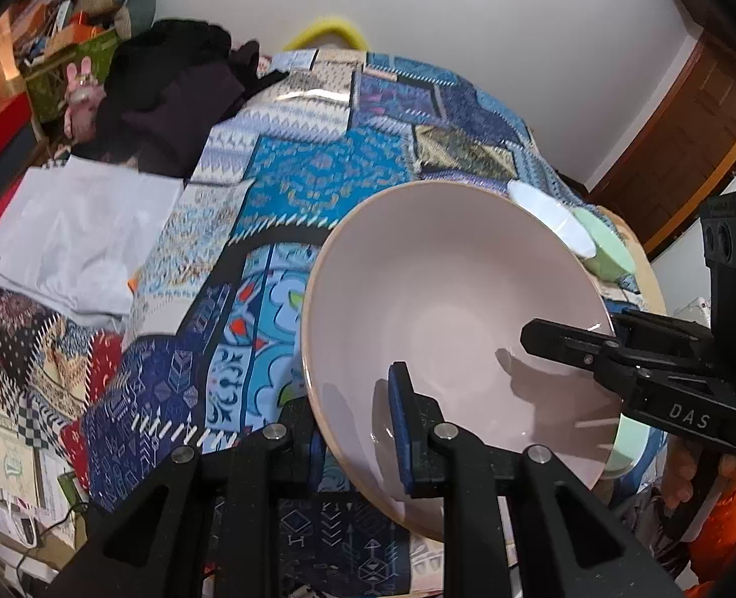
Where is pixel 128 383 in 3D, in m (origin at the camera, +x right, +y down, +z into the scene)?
(-0.183, 0.065, 0.176)

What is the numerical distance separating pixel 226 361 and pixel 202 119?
0.438 meters

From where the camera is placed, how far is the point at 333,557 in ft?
0.440

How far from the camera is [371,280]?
13.1 cm

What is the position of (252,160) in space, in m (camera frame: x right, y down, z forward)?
(-0.177, -0.214, 0.417)

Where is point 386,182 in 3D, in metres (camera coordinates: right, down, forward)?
(0.024, -0.145, 0.362)

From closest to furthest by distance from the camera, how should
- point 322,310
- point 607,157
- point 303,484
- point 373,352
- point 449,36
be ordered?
point 303,484 → point 322,310 → point 373,352 → point 449,36 → point 607,157

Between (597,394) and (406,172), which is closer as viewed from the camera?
(597,394)

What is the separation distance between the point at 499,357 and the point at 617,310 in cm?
32.4

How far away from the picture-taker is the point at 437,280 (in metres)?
0.158

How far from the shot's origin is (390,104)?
0.565 meters

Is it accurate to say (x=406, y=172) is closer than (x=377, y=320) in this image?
No

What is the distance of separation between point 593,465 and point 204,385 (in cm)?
22.8

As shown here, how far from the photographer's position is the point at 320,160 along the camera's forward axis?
356 millimetres

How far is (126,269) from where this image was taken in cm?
35.2

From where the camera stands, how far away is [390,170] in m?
0.388

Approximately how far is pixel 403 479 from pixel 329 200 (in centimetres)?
28.8

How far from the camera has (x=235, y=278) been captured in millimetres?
252

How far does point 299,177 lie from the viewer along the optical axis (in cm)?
32.6

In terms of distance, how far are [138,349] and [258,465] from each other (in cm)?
20.6

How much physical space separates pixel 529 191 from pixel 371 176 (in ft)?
0.733

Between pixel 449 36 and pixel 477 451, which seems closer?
pixel 477 451

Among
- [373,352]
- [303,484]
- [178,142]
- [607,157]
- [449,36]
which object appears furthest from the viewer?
[607,157]
